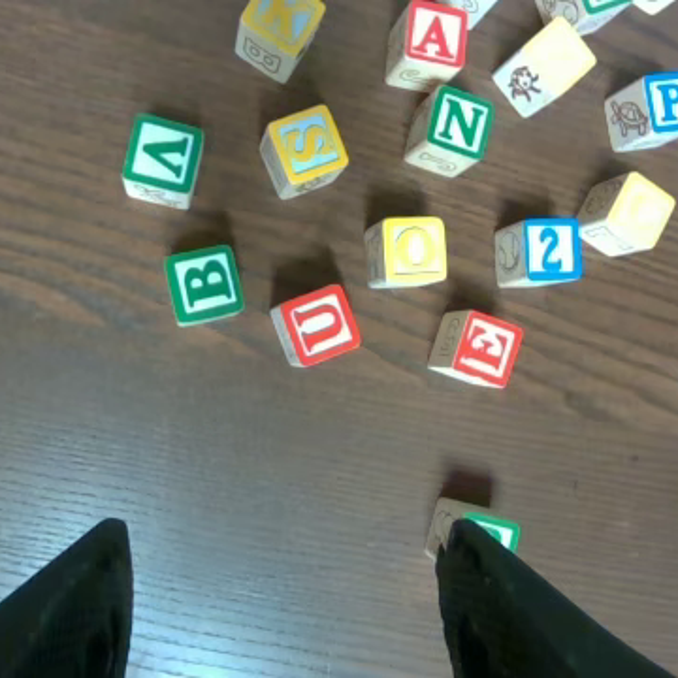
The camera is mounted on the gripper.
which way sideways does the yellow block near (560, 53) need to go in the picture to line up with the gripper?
left
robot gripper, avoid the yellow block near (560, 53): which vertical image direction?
down
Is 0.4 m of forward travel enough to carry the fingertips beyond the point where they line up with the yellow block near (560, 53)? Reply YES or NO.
YES
